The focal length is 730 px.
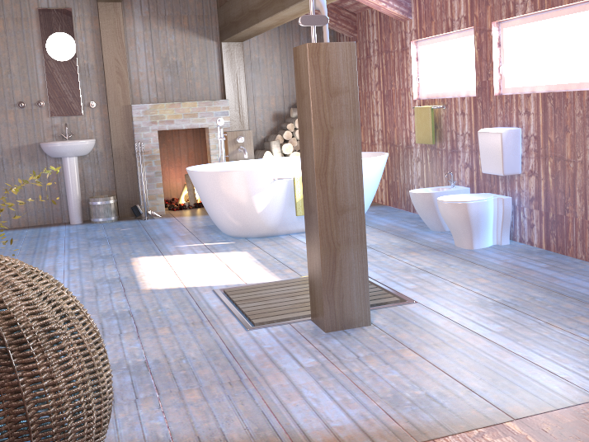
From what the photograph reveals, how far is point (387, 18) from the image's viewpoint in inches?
303

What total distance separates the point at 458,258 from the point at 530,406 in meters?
2.62

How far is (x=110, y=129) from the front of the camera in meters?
8.56

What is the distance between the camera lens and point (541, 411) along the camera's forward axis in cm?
268

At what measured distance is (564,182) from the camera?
505 cm

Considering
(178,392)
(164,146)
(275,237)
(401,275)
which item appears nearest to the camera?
(178,392)

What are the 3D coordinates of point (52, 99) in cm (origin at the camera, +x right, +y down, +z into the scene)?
(-271, -137, 840)

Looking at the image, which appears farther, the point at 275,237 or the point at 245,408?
the point at 275,237

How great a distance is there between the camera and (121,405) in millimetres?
3081

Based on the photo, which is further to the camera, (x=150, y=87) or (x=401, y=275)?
(x=150, y=87)

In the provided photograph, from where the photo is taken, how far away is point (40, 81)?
8.36 meters

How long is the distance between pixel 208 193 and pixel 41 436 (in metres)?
4.52

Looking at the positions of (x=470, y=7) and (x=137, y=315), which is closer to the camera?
(x=137, y=315)

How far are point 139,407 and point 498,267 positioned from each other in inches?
110

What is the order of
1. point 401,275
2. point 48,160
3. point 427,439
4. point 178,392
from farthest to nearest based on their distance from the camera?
point 48,160, point 401,275, point 178,392, point 427,439

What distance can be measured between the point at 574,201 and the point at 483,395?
2554 millimetres

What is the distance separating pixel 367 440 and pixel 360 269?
1348 mm

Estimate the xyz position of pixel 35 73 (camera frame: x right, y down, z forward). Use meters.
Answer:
(-2.89, -1.65, 8.34)

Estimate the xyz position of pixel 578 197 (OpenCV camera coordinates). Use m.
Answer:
(1.95, -0.16, 4.91)

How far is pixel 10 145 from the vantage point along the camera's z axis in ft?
27.4

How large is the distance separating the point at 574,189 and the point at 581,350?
1982 millimetres

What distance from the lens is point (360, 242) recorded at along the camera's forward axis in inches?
149

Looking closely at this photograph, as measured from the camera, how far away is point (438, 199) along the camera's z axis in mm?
5614
